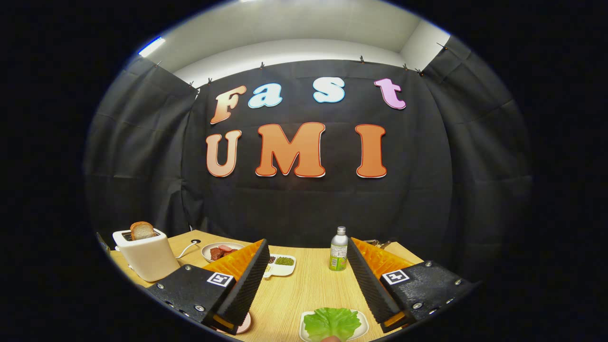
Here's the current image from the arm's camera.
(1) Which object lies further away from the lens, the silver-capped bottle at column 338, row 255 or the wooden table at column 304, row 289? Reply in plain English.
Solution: For the silver-capped bottle at column 338, row 255 versus the wooden table at column 304, row 289, the deeper object is the silver-capped bottle.
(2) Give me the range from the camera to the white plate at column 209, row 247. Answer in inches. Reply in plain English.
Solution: The range from the camera to the white plate at column 209, row 247 is 20.4 in.
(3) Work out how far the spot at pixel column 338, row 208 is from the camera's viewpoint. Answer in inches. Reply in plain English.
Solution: Seen from the camera, the spot at pixel column 338, row 208 lies at a depth of 29.8 in.
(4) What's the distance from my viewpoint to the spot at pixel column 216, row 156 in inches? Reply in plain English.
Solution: The spot at pixel column 216, row 156 appears at a camera distance of 35.8 in.
